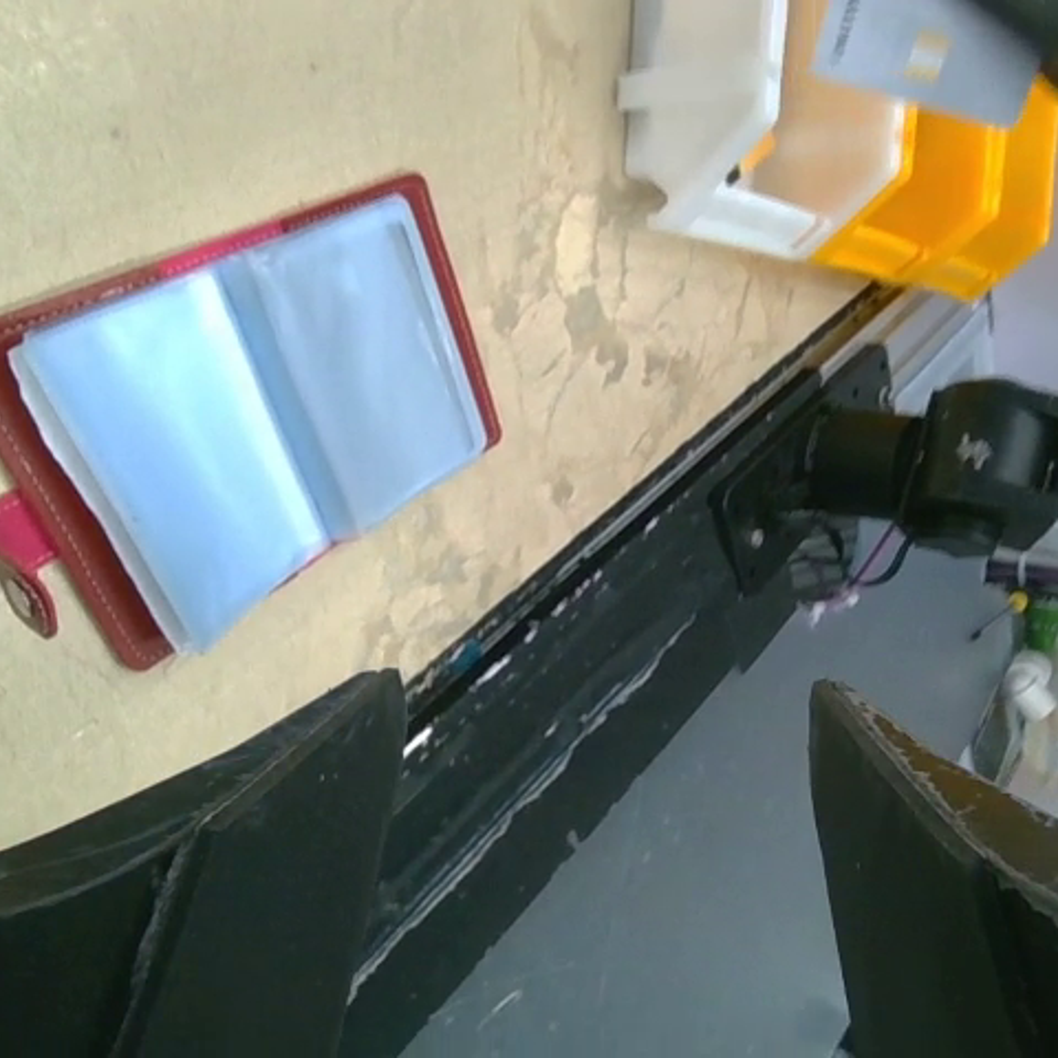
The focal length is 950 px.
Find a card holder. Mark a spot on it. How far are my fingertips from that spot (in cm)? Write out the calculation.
Where the fingertips would meet: pixel (602, 693), depth: about 14.8 cm
Card holder: pixel (228, 397), depth: about 27.9 cm
Ahead = object depth - fingertip depth = 27.9 - 14.8 = 13.1 cm
Right of the fingertips: about -11.8 cm
Down from the fingertips: about -6.6 cm
Straight-line distance = sqrt(ahead^2 + right^2 + down^2) = sqrt(13.1^2 + (-11.8)^2 + (-6.6)^2) = 18.8 cm
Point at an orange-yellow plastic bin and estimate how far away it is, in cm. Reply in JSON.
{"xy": [946, 230], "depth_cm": 55.0}
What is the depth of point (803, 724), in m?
0.612
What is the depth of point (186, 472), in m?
0.271
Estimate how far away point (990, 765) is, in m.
0.938
